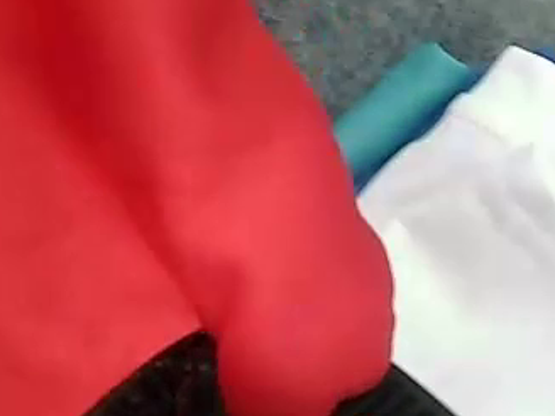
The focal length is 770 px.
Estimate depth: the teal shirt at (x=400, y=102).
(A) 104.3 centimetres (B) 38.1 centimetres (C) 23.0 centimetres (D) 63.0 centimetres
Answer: C
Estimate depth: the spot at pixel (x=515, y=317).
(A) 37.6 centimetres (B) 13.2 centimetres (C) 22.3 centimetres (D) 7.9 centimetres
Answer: C
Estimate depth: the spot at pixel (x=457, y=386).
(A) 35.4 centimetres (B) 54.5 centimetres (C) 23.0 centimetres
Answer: C
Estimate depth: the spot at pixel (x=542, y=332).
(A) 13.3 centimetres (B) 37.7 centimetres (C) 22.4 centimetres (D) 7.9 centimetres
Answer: C
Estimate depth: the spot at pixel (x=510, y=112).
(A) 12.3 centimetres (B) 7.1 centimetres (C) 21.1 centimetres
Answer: C
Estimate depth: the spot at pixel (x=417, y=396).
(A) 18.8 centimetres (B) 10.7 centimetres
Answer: B
